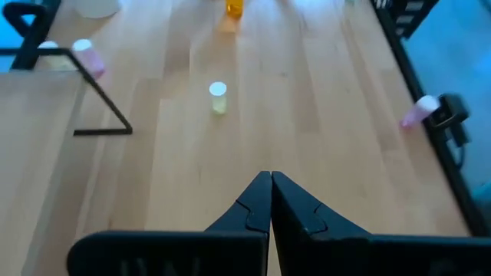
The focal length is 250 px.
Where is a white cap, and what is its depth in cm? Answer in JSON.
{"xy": [219, 87], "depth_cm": 38.1}
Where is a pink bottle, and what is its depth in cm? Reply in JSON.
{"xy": [426, 104], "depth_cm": 39.0}
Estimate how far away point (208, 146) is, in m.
0.407
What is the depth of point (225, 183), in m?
0.381
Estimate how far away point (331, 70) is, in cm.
49.3
